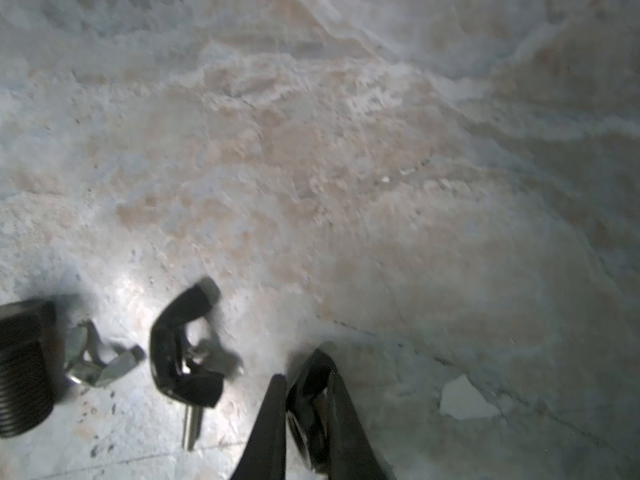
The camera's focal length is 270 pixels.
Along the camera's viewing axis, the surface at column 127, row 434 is 0.097m out.
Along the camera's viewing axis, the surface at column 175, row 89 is 0.097m out.
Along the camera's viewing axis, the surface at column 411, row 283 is 0.102m out.
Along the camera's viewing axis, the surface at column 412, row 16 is 0.101m out.
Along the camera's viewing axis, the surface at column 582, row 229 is 0.105m out.
